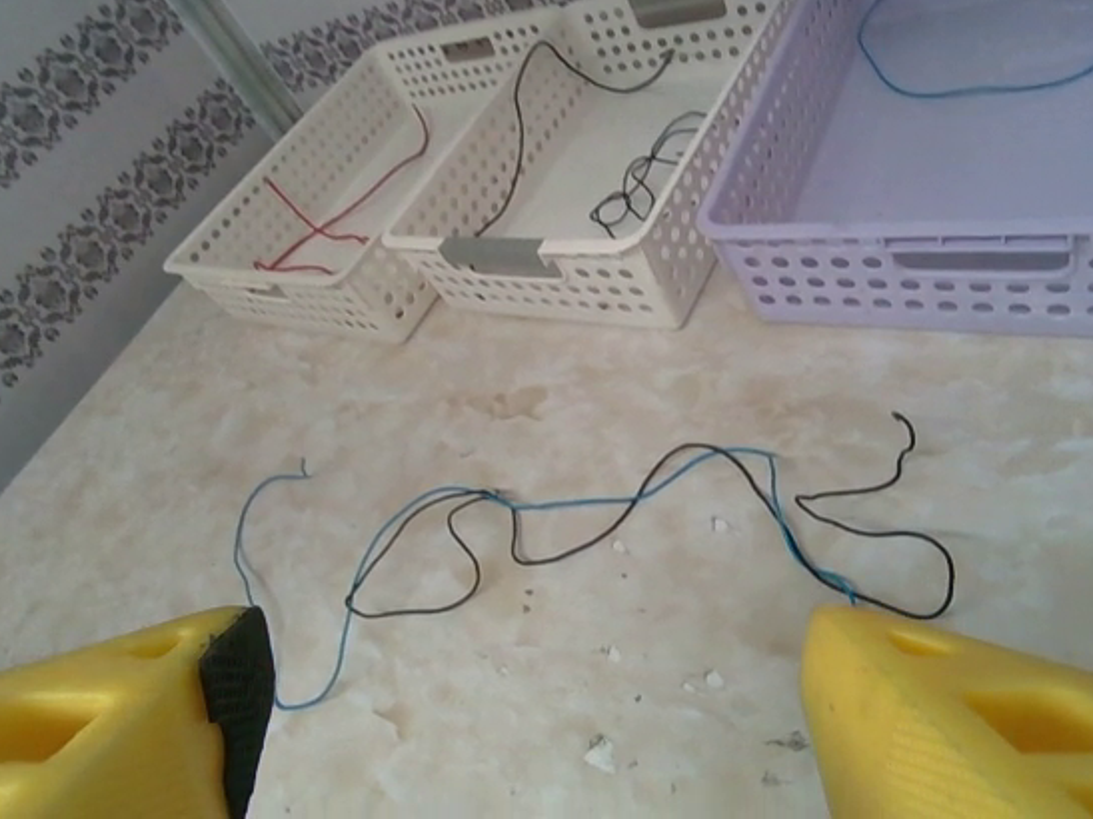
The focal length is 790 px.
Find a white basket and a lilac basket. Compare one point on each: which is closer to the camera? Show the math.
White basket: pixel (362, 128), depth: about 81.9 cm
Lilac basket: pixel (864, 204), depth: about 46.9 cm
Depths: 46.9 < 81.9
Closer: lilac basket
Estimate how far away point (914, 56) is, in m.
0.541
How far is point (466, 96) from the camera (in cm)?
80.4
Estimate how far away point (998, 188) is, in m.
0.431
